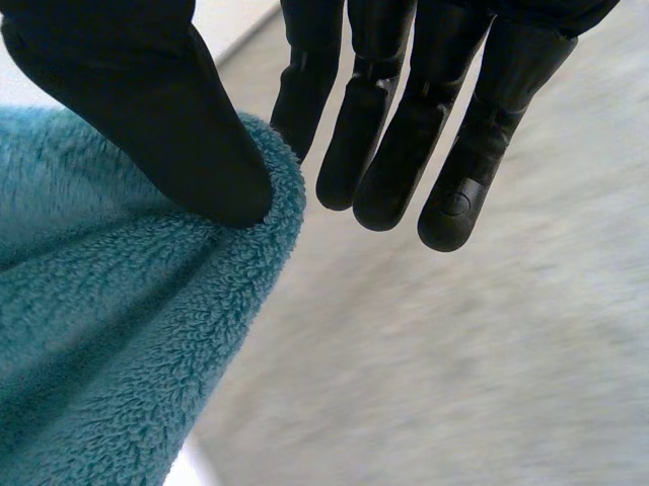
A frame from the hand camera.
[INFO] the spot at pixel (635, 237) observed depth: 54.1 cm.
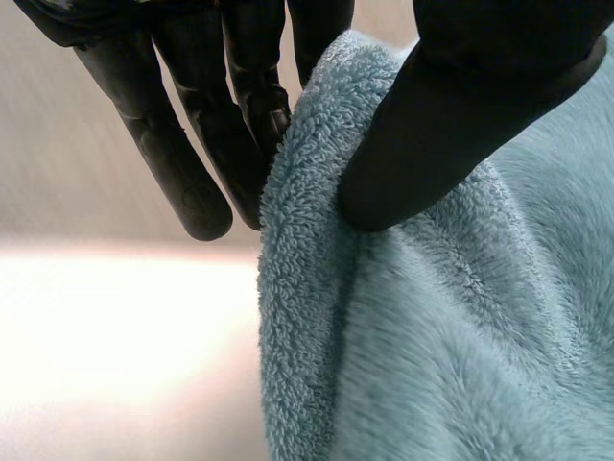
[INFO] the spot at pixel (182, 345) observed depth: 41.6 cm.
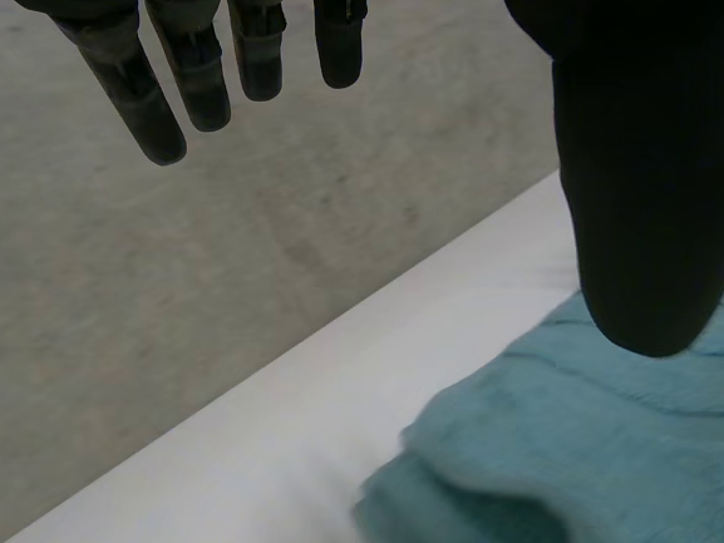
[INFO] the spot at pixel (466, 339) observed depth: 47.6 cm.
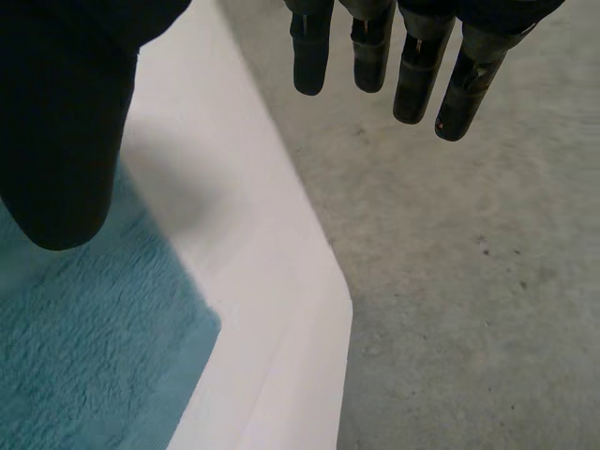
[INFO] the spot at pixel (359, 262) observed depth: 57.6 cm.
